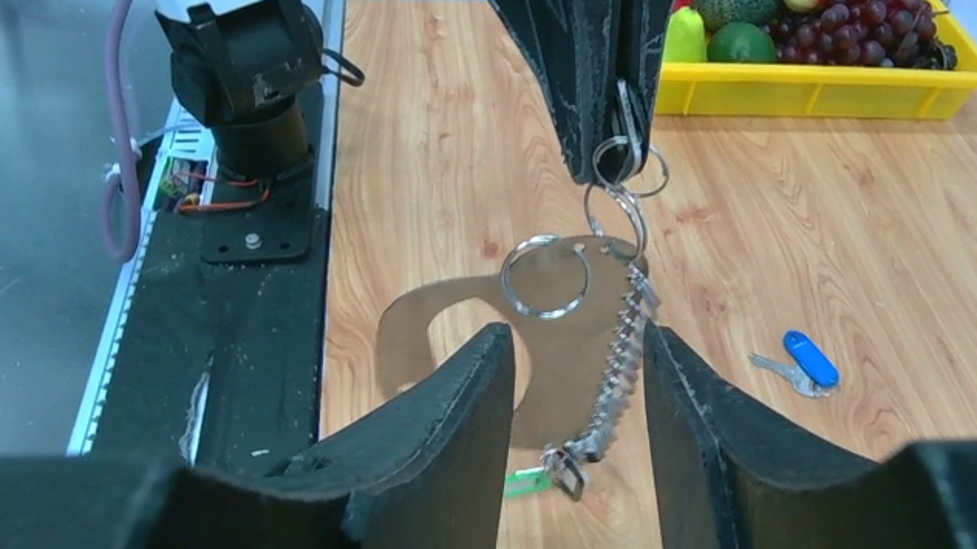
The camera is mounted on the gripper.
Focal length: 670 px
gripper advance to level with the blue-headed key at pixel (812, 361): 164 millimeters
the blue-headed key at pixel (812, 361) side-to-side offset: Right 165 millimeters
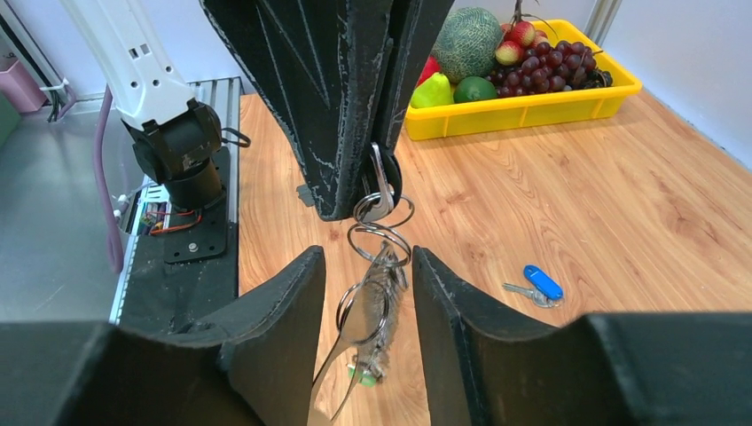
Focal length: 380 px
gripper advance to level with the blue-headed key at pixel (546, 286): 120 millimeters
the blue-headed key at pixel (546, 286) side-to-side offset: Right 195 millimeters
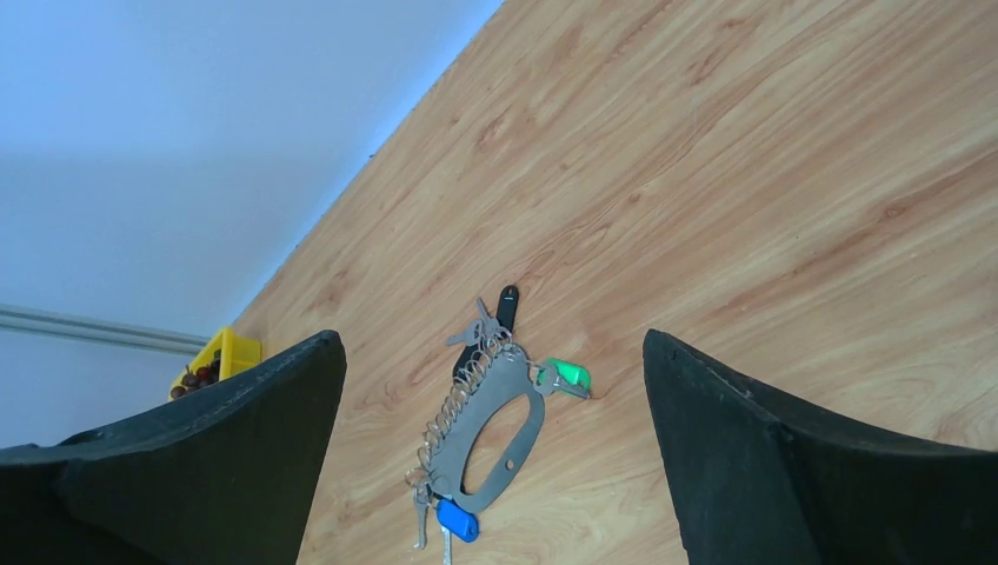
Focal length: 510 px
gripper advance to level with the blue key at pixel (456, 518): 34 millimeters
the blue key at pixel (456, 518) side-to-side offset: Left 26 millimeters
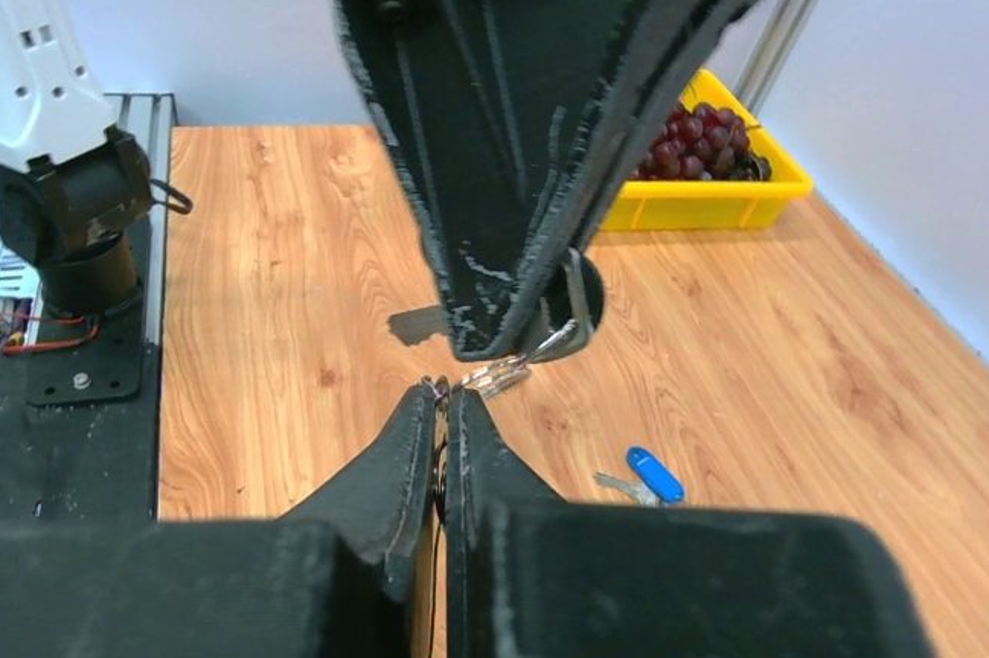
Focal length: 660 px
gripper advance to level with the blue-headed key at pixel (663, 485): 125 millimeters
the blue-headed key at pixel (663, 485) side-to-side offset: Right 161 millimeters
